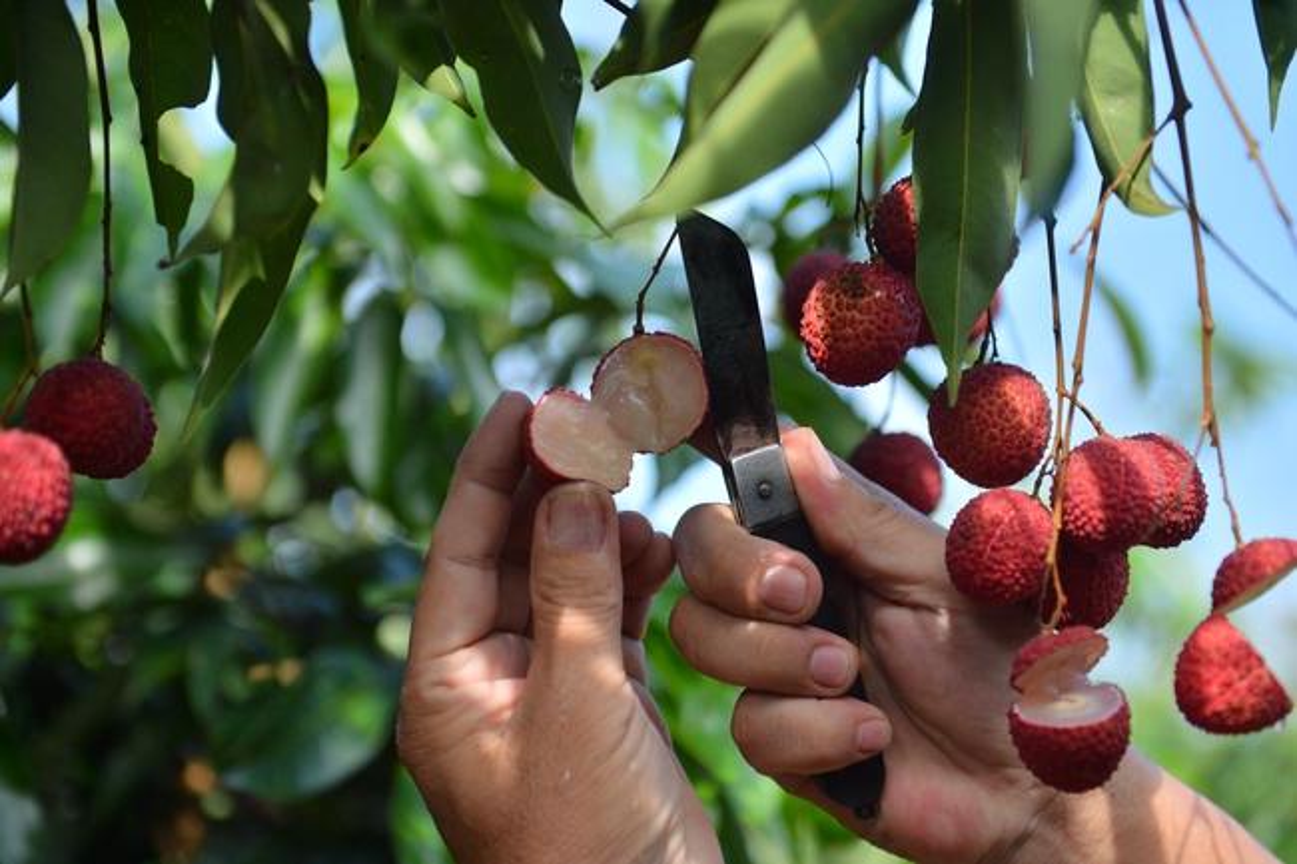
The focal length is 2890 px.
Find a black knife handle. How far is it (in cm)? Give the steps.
Pixel: (835, 621)
Edge pixels: (799, 513), (866, 817)
Span in the image = sqrt((866 - 799)^2 + (817 - 513)^2) = 311 px
True span: about 9.3 cm
Distance = focal length * true span / span in the image = 2890 * 9.3 / 311 = 86.4 cm
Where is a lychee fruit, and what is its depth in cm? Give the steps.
Pixel: (1068, 711)
Edge pixels: (1054, 633), (1080, 791)
Span in the image = sqrt((1080 - 1054)^2 + (791 - 633)^2) = 160 px
True span: about 3.8 cm
Distance = focal length * true span / span in the image = 2890 * 3.8 / 160 = 68.6 cm
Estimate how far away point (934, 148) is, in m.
0.680
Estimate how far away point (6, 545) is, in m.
0.676
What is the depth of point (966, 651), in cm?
85.8
